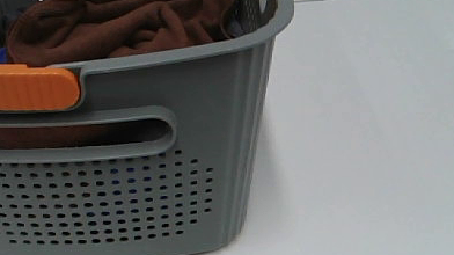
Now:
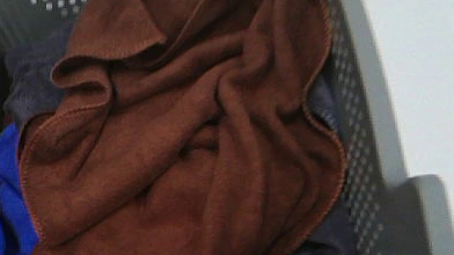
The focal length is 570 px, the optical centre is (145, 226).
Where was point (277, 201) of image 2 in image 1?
hidden
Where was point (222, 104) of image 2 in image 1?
[162, 17]
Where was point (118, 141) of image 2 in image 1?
[85, 29]
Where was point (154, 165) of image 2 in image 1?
[110, 37]
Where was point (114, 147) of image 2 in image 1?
[81, 32]
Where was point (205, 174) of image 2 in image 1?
[146, 46]
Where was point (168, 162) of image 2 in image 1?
[120, 39]
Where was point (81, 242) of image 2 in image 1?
hidden
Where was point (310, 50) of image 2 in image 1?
out of view
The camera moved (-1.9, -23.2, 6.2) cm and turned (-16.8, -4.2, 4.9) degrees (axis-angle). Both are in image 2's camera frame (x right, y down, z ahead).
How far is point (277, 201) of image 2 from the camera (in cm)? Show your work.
Same point in image 1: hidden, so can't triangulate
Depth by eye: about 32.0 cm
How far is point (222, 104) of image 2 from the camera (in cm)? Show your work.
Same point in image 1: (162, 17)
Lens distortion: small
Corrected for the turn = (162, 17) rotated by (16.8, 4.2, -4.9) degrees = (182, -207)
Shift in y = -207 - 104 = -311 px
Pixels from centre = -207 - 226 = -433 px
Depth = (focal length * move down - pixels from centre * move ahead) / shift = (570 * (-23.2) - (-433) * 6.2) / (-311) = (-13224 - (-2684.6)) / (-311) = -10539.4 / (-311) = 33.9 cm
